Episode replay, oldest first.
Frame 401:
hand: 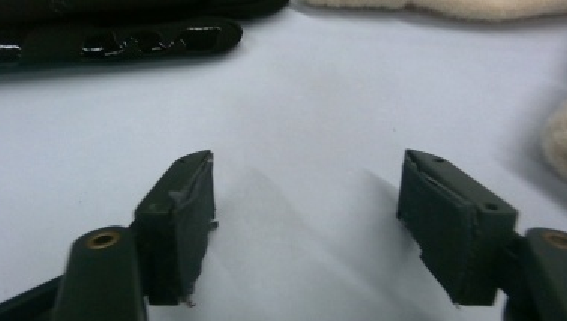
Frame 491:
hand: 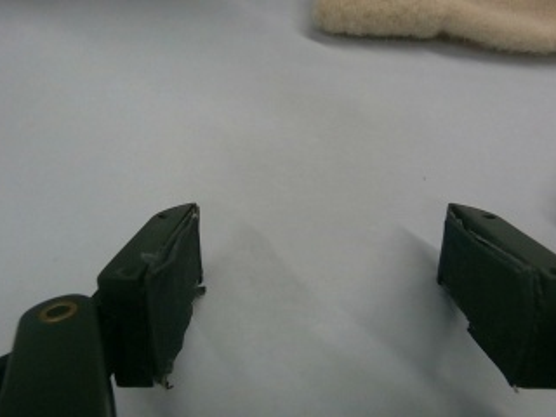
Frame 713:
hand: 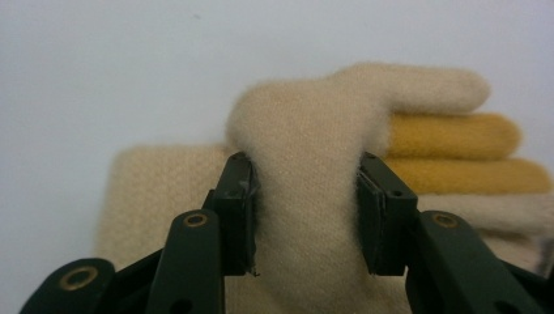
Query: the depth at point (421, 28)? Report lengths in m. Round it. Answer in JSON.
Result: {"answer_m": 0.18}
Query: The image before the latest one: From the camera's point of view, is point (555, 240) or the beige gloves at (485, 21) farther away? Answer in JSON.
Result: {"answer": "beige gloves at (485, 21)"}
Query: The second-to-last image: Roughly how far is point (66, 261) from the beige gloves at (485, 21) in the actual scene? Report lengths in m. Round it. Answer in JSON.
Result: {"answer_m": 0.17}
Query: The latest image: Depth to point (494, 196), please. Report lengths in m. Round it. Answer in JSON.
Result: {"answer_m": 0.12}
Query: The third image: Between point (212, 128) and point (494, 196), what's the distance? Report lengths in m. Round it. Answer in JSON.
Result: {"answer_m": 0.13}
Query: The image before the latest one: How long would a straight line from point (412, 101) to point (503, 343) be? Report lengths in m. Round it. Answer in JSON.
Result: {"answer_m": 0.10}
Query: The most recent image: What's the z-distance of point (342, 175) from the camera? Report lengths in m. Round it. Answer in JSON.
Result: {"answer_m": 0.09}
